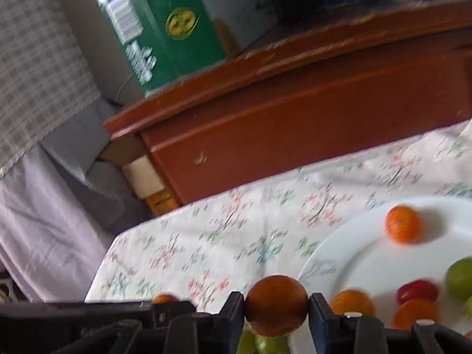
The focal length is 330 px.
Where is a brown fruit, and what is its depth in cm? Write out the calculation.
Position in the image: (277, 303)
Endpoints: (276, 275), (276, 336)
Size in pixels = 336 - 275 = 61 px
Actual size ~ 2.7 cm
Distance from the camera = focal length * actual size / size in pixels = 330 * 2.7 / 61 = 14.6 cm
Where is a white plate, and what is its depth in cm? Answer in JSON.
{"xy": [357, 257], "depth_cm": 27.2}
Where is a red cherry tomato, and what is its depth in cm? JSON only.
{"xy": [424, 289], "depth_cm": 20.7}
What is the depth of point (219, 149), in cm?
38.9
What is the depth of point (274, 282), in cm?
14.3
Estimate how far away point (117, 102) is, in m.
0.754
